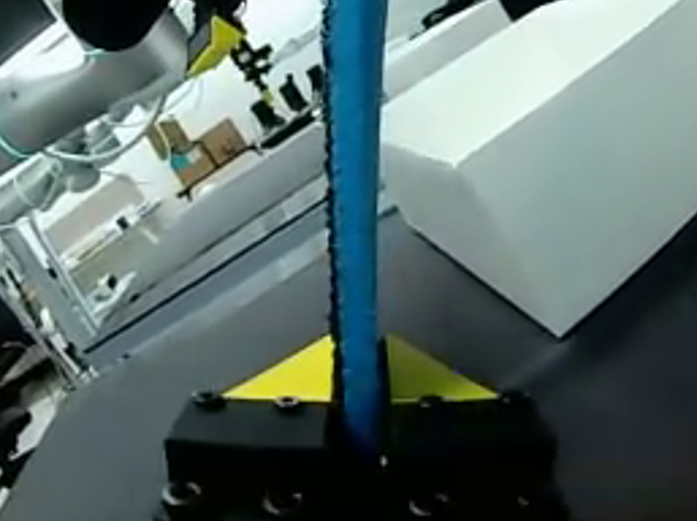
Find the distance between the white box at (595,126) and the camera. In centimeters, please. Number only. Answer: 31.6
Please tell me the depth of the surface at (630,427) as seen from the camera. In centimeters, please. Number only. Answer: 26.0
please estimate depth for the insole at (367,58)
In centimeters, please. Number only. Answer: 7.2
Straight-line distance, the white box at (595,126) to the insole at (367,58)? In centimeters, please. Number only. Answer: 28.9
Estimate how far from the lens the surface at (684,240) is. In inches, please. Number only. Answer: 13.6
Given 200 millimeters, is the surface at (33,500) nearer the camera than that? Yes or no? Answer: no
